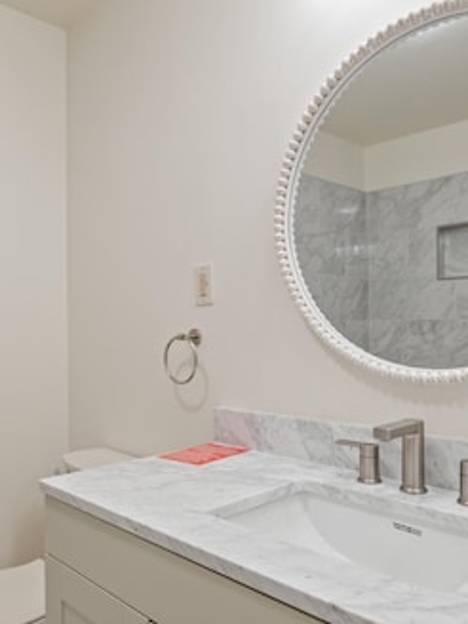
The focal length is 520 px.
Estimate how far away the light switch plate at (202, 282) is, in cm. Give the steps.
Opposite edges: (202, 264), (203, 306)
Real span ≈ 12.1 cm
Apparent span = √((203 - 202)² + (306 - 264)²) = 42 px
Depth = focal length × real span / apparent span = 520 × 12.1 / 42 = 149.8 cm
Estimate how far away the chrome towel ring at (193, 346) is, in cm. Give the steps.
Opposite edges: (189, 329), (182, 386)
Real span ≈ 17.1 cm
Apparent span = √((189 - 182)² + (386 - 329)²) = 57 px
Depth = focal length × real span / apparent span = 520 × 17.1 / 57 = 156.0 cm
